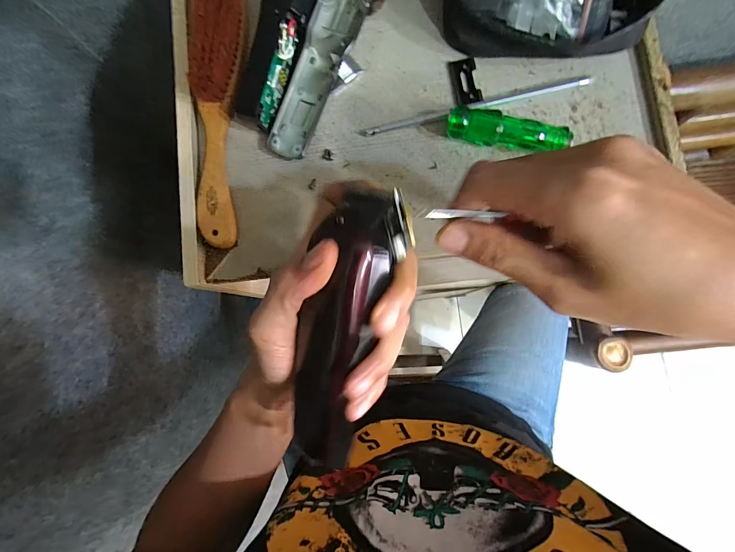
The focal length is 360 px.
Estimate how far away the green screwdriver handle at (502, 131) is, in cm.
28.1
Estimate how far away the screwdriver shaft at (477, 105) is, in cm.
29.6
